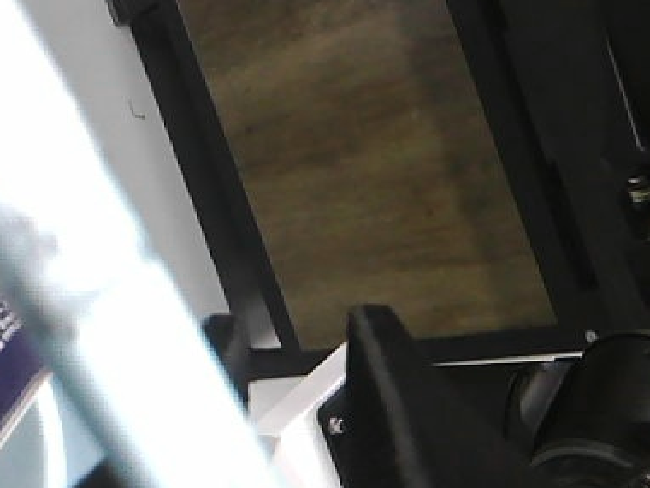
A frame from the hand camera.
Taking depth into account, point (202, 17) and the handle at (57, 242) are one thousand two hundred eighteen millimetres apart.
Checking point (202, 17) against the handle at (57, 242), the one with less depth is the handle at (57, 242).
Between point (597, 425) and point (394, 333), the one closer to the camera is point (394, 333).
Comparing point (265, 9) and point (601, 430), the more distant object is point (265, 9).
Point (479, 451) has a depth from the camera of seventy-nine millimetres.
